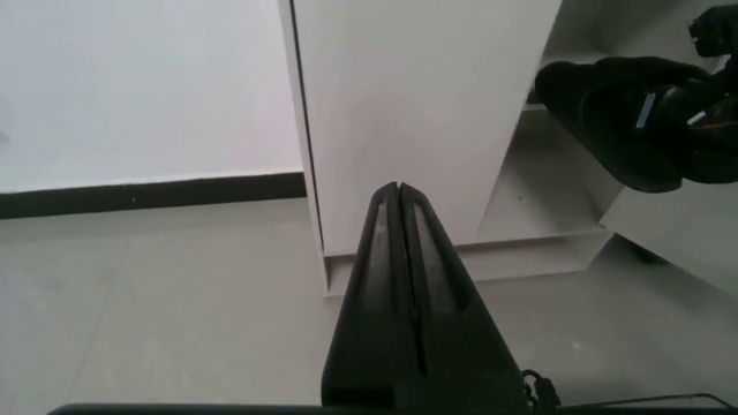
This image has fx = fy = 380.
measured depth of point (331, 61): 12 inches.
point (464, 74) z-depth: 13 inches.
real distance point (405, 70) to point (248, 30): 11 inches.
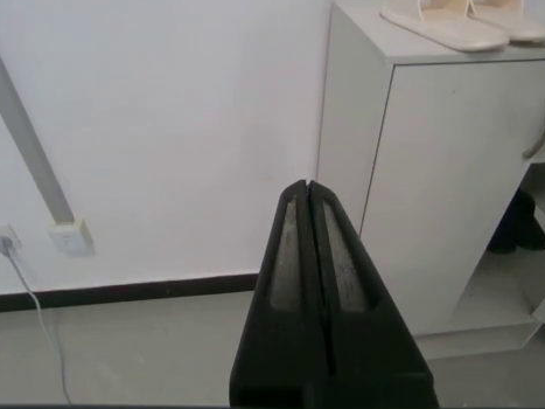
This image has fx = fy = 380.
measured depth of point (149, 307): 34 inches.
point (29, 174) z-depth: 25 inches.
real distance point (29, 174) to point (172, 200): 9 inches.
